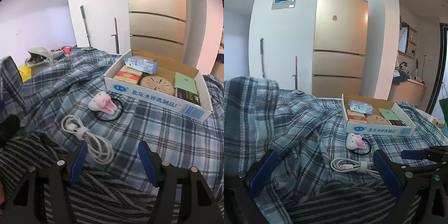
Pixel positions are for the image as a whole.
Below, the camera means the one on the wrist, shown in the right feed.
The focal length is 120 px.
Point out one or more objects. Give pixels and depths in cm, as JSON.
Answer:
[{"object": "plaid cloth", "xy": [228, 121], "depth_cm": 6.4}, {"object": "grey-and-black striped knit fabric", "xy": [344, 205], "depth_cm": 11.0}]

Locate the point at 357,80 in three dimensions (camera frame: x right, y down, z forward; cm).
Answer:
(23.0, -33.6, 117.8)

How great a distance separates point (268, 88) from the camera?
0.324 ft

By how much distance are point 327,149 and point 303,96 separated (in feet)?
0.893

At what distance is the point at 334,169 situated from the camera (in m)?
0.195

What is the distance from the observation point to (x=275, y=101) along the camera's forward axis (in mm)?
105

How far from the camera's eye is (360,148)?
25.4cm

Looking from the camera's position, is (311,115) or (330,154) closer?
(330,154)

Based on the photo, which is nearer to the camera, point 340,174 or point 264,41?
point 340,174

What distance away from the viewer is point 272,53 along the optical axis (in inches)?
49.16

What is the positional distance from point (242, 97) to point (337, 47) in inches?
42.80

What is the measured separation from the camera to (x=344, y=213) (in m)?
0.099

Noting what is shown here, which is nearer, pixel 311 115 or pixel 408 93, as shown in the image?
pixel 311 115

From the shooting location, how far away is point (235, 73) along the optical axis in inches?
80.87

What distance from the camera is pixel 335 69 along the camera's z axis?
42.60 inches

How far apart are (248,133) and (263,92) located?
4.1 centimetres

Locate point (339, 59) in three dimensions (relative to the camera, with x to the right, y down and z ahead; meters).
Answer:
(0.040, -0.513, 1.037)

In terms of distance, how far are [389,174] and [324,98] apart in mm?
457
